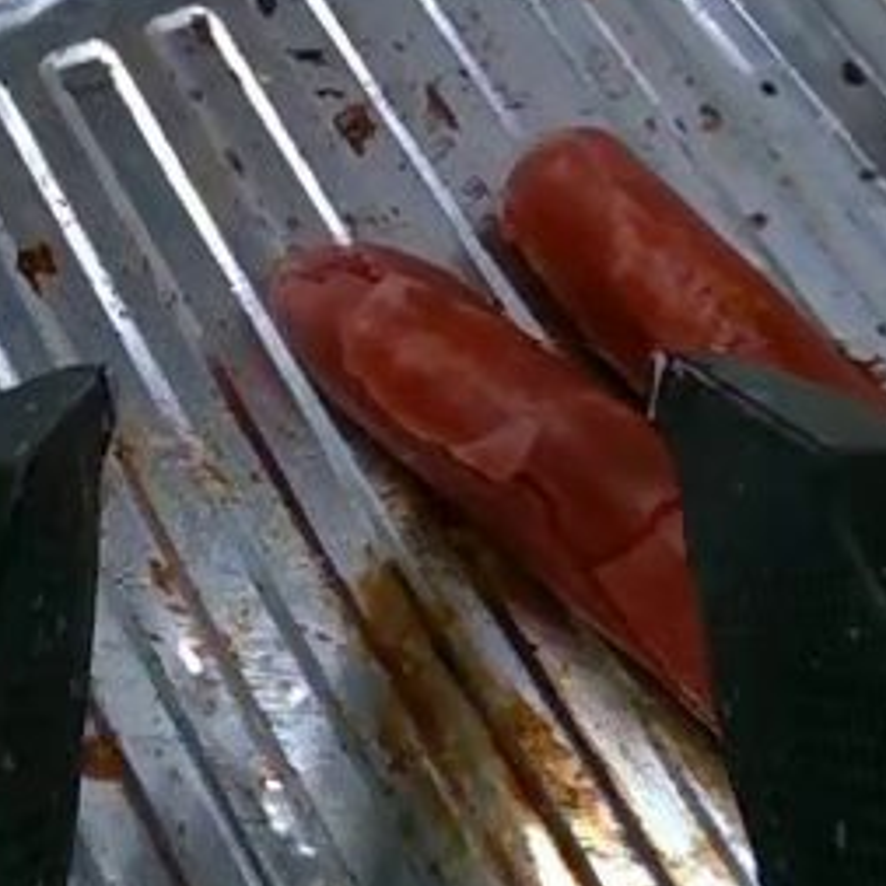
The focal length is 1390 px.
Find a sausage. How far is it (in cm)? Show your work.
Pixel: (562, 471)
Edge pixels: (472, 519), (593, 378)
Size in the image = √((593 - 472)² + (519 - 378)²) = 186 px
True size ≈ 1.7 cm
Depth = focal length × true size / size in the image = 1390 × 1.7 / 186 = 12.7 cm
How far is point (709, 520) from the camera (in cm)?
10.8
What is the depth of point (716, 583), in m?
0.11
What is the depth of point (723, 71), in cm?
16.4
